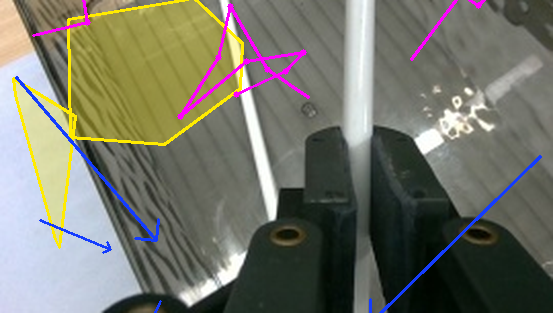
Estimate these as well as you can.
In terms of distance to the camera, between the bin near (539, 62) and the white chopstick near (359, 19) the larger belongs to the bin.
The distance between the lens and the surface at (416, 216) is 3 inches.
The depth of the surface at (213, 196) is 8 inches.
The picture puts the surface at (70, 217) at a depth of 9 inches.
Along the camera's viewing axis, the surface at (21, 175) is 9 inches out.
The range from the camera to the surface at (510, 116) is 7 inches.
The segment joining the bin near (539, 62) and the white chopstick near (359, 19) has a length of 4 inches.
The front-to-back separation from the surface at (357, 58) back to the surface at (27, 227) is 5 inches.
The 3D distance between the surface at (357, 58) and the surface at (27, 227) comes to 8 inches.
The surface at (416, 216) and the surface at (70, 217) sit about 7 inches from each other.
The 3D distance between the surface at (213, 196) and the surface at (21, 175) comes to 4 inches.
